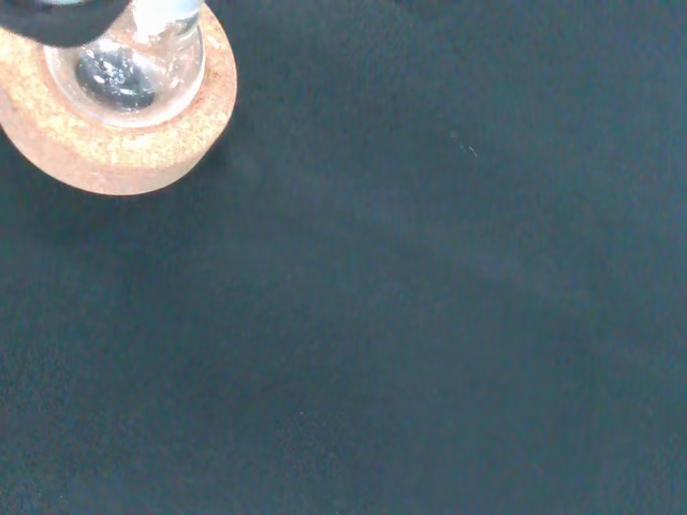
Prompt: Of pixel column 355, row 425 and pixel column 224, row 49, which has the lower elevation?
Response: Pixel column 355, row 425.

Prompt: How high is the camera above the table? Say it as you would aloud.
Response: Twenty-four centimetres.

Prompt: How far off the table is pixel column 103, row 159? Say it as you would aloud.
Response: Three centimetres.

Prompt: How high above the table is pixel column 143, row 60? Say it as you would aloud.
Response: Four centimetres.

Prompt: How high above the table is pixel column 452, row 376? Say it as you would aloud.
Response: Zero centimetres.

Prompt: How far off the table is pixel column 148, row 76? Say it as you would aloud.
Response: Four centimetres.

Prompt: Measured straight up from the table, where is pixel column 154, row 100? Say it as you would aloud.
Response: Three centimetres.

